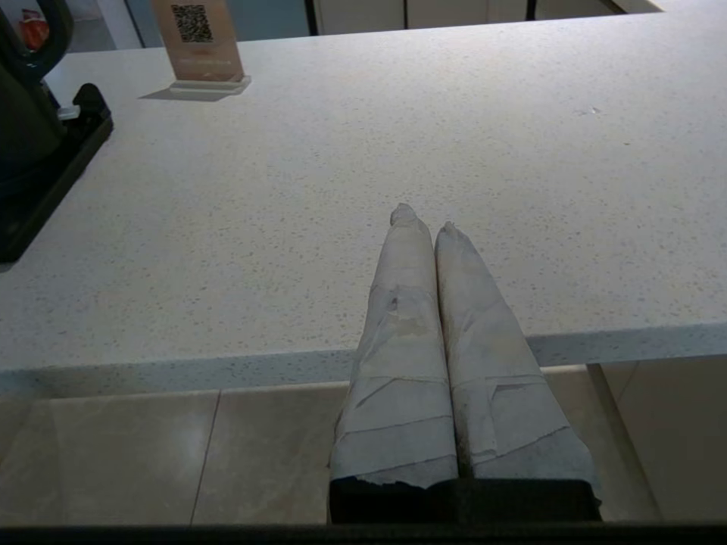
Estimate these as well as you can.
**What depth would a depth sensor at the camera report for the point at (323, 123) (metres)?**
0.534

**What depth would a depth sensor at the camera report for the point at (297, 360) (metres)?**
0.322

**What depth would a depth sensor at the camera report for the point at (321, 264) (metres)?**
0.375

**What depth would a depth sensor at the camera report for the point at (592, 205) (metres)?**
0.390

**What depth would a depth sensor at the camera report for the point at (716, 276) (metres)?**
0.325

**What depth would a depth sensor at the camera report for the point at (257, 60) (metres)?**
0.681

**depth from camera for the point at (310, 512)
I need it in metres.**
1.058

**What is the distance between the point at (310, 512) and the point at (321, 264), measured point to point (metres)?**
0.865

